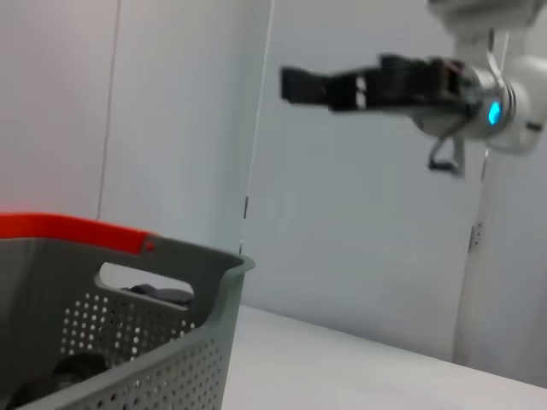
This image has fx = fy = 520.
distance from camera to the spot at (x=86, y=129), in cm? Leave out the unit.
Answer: 56.8
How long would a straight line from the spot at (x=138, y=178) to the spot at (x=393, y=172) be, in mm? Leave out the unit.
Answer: 412
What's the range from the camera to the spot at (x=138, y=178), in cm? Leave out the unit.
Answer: 65.8
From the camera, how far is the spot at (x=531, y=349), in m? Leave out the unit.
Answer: 0.794
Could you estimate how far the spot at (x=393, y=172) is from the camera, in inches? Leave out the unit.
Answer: 33.2
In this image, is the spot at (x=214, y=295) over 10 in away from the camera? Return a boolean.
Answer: True
